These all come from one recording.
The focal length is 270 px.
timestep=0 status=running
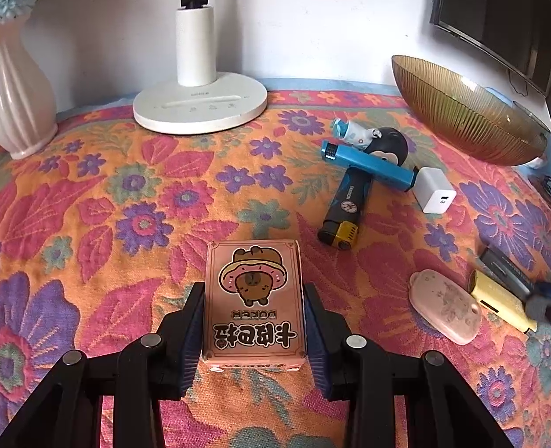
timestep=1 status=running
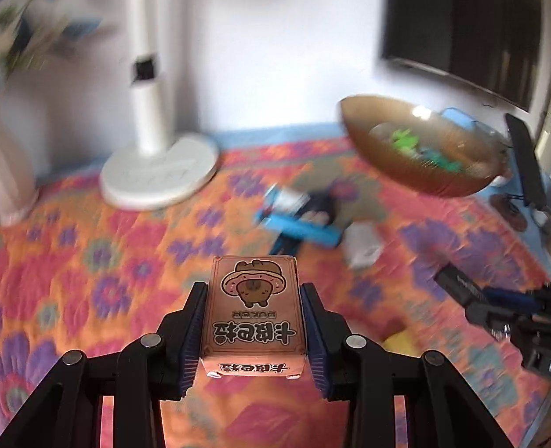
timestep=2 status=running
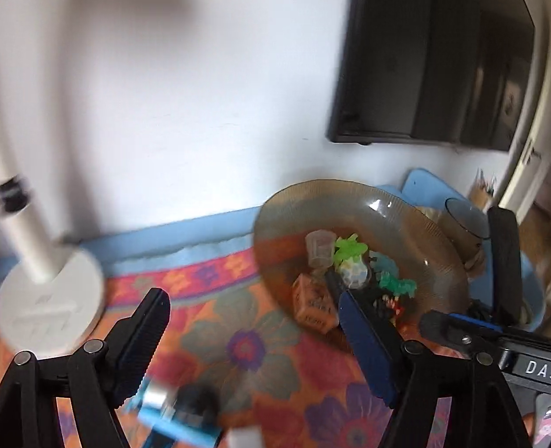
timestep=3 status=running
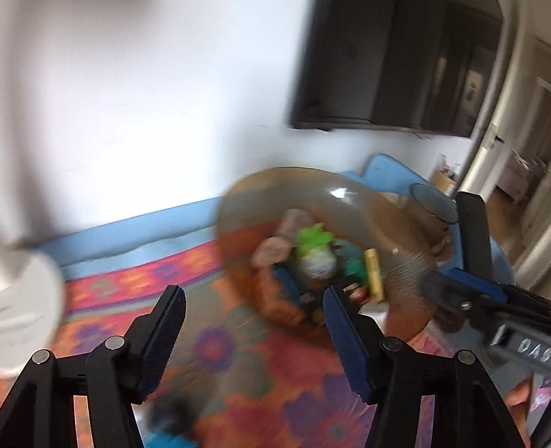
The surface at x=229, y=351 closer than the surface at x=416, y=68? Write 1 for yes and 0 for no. 1
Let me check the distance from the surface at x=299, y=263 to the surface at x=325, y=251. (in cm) About 4.5 cm.
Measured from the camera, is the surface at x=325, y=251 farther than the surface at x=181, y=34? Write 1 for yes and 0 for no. 1
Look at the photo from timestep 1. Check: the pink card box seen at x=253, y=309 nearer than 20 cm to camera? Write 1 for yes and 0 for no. 1
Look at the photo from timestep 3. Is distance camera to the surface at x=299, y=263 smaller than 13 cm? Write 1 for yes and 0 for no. 0
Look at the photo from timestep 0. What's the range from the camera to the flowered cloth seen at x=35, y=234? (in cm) About 13.7 cm.
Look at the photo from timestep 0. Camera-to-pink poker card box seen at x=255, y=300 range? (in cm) About 10.4 cm.
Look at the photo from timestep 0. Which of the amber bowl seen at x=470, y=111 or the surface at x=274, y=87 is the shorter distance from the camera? The amber bowl seen at x=470, y=111.
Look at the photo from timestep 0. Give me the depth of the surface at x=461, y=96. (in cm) About 36.2 cm.
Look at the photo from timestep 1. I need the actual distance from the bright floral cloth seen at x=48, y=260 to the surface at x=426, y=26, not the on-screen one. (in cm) About 63.2 cm.
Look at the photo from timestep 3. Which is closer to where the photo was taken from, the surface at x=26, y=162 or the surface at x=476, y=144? The surface at x=26, y=162.
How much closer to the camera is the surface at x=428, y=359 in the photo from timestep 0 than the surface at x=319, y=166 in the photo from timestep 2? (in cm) 37.9 cm.
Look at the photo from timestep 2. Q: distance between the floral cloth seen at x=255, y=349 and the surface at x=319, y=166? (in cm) About 31.2 cm.
